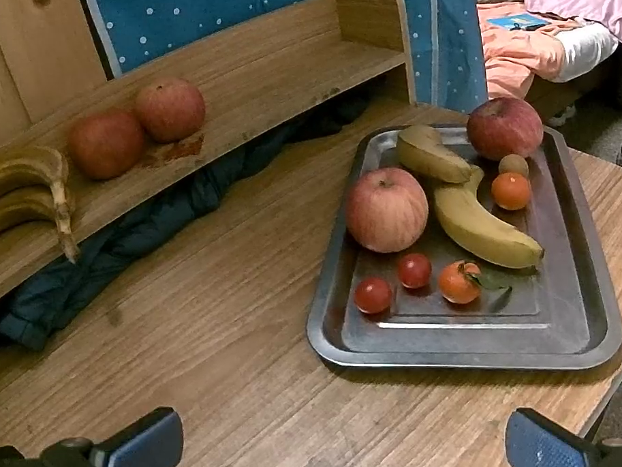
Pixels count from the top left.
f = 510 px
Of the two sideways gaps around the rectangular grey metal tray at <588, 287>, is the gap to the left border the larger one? yes
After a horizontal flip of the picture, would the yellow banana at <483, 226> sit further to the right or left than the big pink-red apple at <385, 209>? left
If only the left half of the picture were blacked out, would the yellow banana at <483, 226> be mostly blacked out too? no
